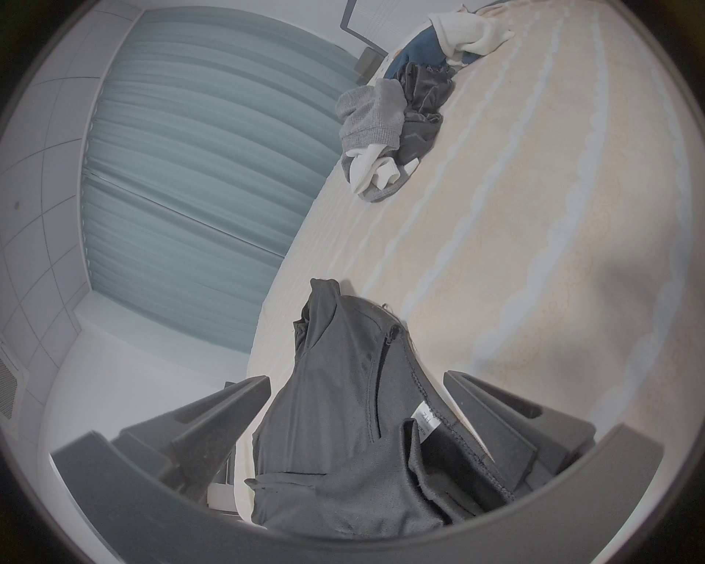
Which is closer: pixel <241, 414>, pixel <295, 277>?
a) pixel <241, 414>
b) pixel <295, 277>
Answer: a) pixel <241, 414>
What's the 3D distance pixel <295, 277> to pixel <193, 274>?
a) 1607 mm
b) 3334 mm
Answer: a) 1607 mm
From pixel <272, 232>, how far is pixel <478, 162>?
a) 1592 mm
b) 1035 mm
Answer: a) 1592 mm
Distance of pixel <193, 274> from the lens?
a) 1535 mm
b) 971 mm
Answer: a) 1535 mm
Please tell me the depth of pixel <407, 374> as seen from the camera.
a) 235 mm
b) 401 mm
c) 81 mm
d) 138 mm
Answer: d) 138 mm
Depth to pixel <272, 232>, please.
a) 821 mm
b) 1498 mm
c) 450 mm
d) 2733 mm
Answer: b) 1498 mm
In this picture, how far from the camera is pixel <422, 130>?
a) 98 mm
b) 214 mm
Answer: b) 214 mm
